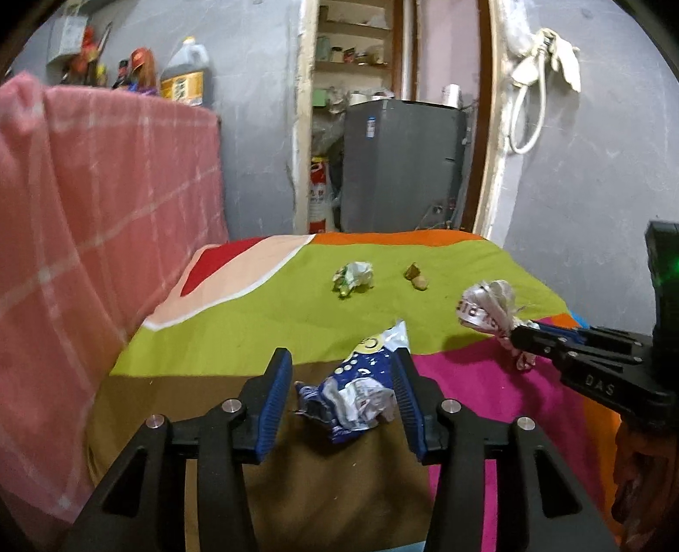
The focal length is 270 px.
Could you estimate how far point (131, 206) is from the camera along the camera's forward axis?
209 mm

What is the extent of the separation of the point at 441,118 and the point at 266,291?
121.9cm

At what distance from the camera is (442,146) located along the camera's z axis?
3.630 feet

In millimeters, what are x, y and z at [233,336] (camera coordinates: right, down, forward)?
(-87, 49, 202)

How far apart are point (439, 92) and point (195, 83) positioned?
1423mm

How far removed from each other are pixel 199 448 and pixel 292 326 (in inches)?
6.63

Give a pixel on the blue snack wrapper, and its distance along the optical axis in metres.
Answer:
(355, 398), 0.136 metres

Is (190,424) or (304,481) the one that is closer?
(190,424)

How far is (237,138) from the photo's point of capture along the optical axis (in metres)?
0.61

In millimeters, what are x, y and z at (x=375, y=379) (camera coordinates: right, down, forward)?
(23, 65, 157)

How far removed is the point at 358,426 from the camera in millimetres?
127

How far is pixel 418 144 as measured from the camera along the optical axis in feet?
3.55

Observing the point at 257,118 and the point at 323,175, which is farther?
the point at 323,175

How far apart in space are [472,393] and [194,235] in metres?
0.45

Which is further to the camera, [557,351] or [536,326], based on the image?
[536,326]

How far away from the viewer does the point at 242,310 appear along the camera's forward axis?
23.3cm

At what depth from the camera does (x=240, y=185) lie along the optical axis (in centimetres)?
68.1

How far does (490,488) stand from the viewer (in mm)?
102
